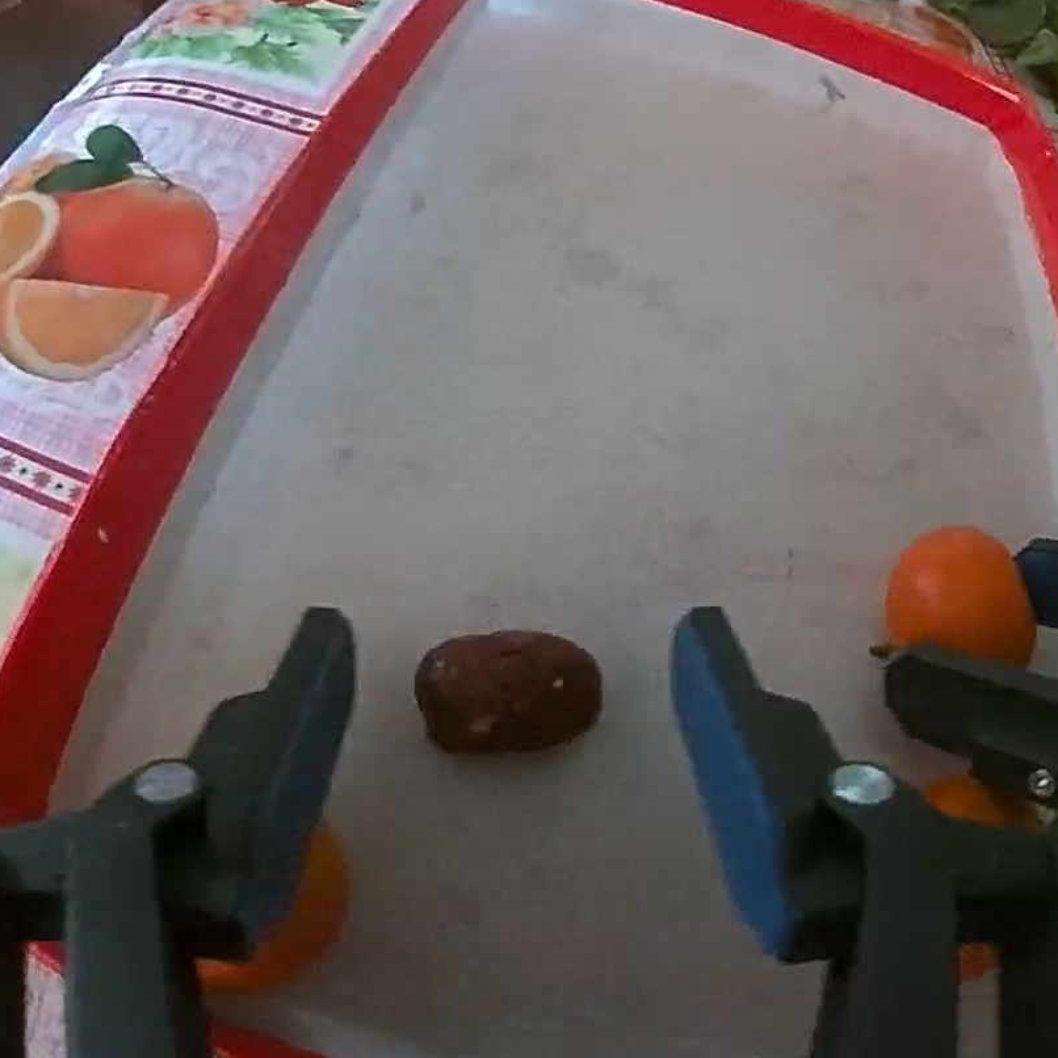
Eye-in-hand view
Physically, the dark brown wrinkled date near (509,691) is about thirty millimetres in length.
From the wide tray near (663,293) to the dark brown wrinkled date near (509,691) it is one hundred seven millimetres.
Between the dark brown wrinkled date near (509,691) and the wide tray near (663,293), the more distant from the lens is the wide tray.
